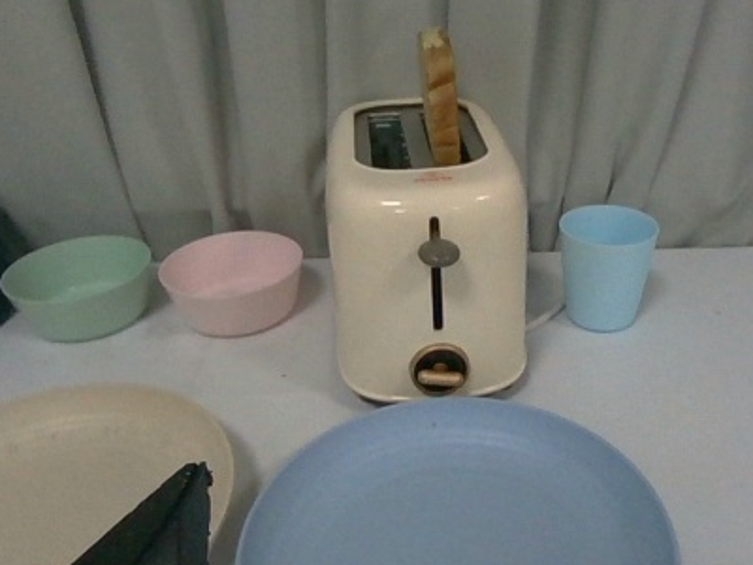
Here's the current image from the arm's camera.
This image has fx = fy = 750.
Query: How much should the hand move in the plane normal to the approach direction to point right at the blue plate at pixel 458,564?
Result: 0.9 centimeters to the right and 25.4 centimeters down
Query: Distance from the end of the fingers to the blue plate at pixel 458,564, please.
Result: 32.4 centimeters
